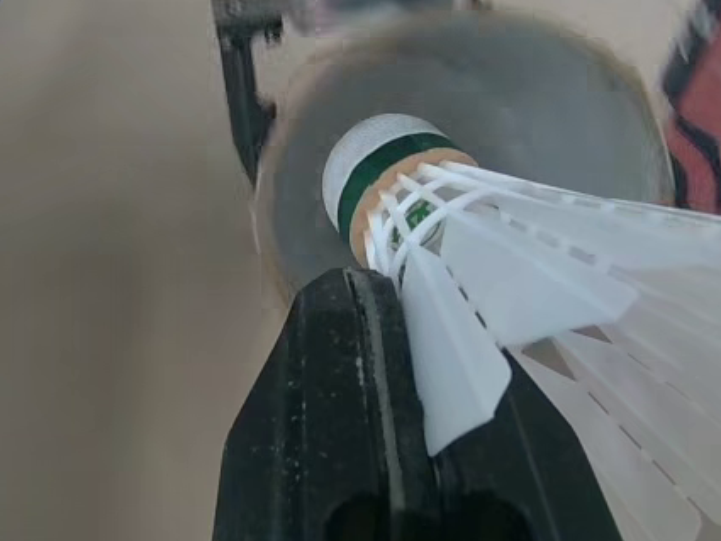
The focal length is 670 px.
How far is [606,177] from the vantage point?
0.14 m

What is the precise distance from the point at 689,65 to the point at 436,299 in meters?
0.19

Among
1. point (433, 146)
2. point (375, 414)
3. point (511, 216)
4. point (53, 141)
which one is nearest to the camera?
point (375, 414)

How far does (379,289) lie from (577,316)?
2.2cm

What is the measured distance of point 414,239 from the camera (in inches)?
3.52

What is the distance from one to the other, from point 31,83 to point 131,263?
0.13 metres

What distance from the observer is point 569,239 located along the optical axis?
0.08 metres

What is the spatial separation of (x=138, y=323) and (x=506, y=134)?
13.5 cm

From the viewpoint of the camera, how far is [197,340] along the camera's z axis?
21.2cm

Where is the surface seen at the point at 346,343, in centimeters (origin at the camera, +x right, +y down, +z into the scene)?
(-0.2, 0.7, 6.9)

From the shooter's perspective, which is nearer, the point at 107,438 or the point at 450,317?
the point at 450,317

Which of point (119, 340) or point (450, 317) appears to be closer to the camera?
point (450, 317)

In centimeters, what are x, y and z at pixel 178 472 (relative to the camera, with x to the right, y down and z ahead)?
(-5.0, 5.6, 18.5)

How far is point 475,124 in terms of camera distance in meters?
0.14

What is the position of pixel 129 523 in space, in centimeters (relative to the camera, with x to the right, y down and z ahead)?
(-6.1, 6.6, 17.5)

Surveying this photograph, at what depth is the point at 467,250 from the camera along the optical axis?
85 mm

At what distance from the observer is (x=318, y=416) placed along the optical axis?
6.1 cm

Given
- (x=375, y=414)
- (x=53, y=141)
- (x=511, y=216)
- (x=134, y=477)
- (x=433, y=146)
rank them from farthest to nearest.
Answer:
(x=53, y=141) > (x=134, y=477) > (x=433, y=146) > (x=511, y=216) > (x=375, y=414)

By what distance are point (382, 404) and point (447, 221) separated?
3.4 centimetres

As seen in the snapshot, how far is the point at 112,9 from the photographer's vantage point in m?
0.34

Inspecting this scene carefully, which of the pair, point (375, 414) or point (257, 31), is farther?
point (257, 31)

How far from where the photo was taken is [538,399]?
2.65 inches

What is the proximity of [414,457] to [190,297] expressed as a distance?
173 mm
